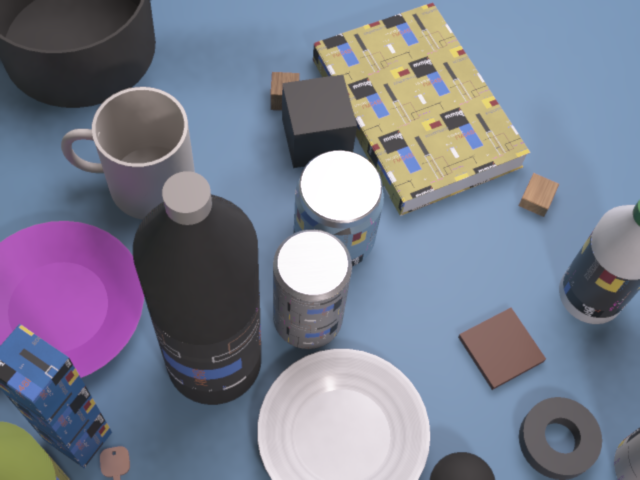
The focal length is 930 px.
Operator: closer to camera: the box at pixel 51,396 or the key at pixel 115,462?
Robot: The box
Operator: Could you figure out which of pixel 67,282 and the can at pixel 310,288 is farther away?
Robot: Pixel 67,282
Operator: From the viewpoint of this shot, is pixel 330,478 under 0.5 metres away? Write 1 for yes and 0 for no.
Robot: 0
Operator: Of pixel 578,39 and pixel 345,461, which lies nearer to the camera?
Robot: Pixel 345,461
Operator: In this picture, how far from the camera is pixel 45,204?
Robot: 0.927 metres
